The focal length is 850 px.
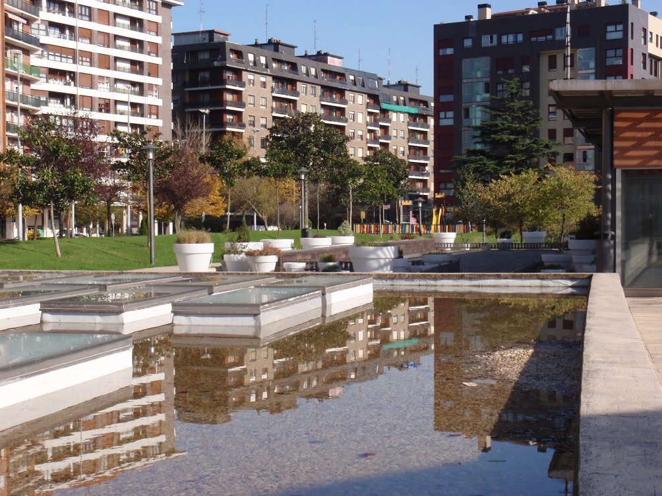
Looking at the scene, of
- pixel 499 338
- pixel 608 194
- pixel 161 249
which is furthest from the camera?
pixel 161 249

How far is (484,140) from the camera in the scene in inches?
2753

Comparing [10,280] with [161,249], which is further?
[161,249]

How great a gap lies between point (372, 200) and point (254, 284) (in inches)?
2472

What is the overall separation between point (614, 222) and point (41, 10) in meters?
73.1

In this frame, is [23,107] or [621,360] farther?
[23,107]

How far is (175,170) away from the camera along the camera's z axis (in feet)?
154

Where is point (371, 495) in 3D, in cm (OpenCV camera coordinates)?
(24, 149, 514)

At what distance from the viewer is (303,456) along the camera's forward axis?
6004mm

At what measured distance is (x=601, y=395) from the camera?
5.45m

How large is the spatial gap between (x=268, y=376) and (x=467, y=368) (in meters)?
2.18

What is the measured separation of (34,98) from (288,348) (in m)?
67.5

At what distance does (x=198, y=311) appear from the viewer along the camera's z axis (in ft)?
40.8

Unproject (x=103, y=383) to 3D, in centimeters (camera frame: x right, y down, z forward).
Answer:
(-224, 133, 841)

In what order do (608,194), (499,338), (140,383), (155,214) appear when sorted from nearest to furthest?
1. (140,383)
2. (499,338)
3. (608,194)
4. (155,214)

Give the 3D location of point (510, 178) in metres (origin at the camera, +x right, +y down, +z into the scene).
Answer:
(9.56, -3.70, 45.45)

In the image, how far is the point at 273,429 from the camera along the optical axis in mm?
6747

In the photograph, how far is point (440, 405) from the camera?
7.57 meters

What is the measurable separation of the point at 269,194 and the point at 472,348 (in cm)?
5888

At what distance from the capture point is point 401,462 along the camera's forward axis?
5808 millimetres

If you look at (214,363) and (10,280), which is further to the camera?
(10,280)

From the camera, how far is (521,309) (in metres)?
15.0

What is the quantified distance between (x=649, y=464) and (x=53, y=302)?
35.8 feet
